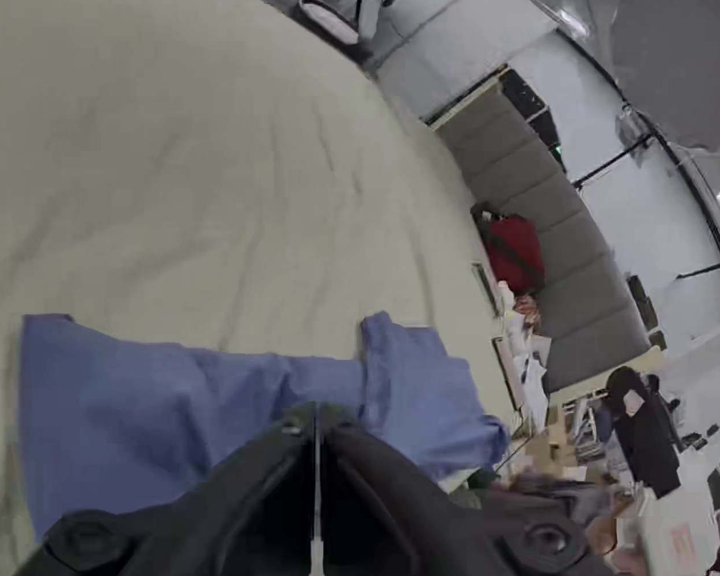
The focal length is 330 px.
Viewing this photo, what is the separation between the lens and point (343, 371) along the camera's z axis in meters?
0.274

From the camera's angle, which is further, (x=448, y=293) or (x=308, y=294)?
(x=448, y=293)

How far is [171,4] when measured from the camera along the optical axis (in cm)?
32.8

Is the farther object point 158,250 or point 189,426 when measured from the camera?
point 158,250

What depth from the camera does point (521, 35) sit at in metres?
2.011

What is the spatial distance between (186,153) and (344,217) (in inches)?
8.25

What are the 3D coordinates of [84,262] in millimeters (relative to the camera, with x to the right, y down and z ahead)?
(-168, -13, 151)

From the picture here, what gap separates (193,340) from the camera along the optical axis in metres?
0.193

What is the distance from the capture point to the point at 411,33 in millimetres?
2674

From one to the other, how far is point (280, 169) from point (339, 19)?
2382 mm

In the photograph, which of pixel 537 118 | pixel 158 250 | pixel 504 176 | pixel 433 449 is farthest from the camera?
pixel 537 118

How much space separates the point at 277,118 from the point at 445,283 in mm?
389

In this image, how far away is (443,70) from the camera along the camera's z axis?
2502mm

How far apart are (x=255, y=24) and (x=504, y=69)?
460.7cm

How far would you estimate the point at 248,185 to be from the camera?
297mm

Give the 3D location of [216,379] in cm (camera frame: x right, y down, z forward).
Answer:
(-8.8, 5.9, 18.6)

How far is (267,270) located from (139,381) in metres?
0.147

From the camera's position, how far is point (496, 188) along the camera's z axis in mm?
1080

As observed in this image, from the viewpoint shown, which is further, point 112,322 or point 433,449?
point 433,449

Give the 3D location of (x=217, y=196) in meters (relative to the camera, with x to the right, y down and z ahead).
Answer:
(-0.124, -0.080, 0.261)

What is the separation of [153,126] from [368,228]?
0.297m

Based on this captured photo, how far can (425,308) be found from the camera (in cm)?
46.9

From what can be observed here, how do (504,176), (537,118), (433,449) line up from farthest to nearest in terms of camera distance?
(537,118) > (504,176) > (433,449)
